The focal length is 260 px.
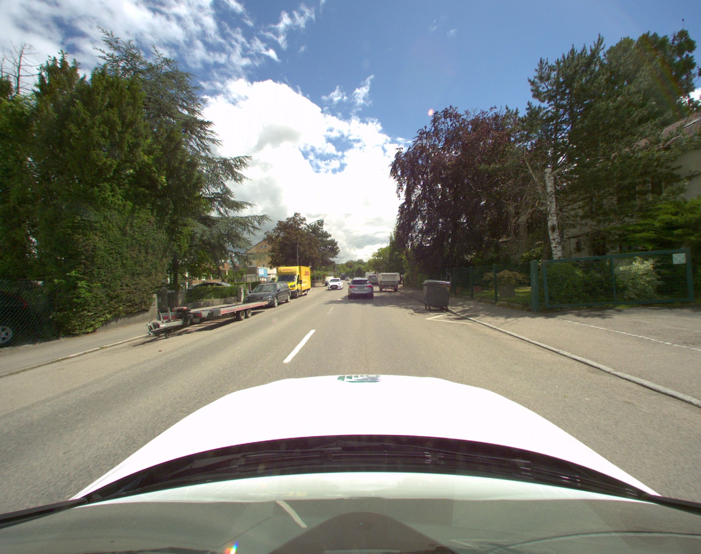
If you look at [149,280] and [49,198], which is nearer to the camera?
[49,198]

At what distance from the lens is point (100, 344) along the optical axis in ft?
23.3

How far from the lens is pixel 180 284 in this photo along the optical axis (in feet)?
68.0

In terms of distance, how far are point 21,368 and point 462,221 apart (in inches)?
801

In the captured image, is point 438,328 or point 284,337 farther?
point 438,328

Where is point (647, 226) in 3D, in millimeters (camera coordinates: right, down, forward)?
(10480, -1734, 9403)

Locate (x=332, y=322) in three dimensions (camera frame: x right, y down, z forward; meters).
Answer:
(-0.76, 1.56, 8.73)

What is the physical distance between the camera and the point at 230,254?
50.2 feet

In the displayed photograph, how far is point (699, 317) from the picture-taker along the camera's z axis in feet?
20.9

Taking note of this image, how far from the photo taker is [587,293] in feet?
28.8

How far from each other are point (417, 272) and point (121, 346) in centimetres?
2276

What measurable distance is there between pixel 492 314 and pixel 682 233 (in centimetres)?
632

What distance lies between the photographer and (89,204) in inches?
318

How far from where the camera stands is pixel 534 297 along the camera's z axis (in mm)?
8923

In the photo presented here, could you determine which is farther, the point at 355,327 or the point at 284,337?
the point at 355,327

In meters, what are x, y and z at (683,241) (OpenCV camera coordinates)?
(10.51, -1.08, 8.41)

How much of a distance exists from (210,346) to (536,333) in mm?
7914

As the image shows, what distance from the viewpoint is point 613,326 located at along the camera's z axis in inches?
250

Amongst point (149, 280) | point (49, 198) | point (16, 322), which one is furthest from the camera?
point (149, 280)

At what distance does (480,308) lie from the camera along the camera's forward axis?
34.9ft

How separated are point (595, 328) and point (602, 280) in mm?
3348

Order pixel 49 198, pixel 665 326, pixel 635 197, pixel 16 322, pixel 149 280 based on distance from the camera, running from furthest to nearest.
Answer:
pixel 635 197 → pixel 149 280 → pixel 49 198 → pixel 16 322 → pixel 665 326

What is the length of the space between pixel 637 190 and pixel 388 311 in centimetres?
1540
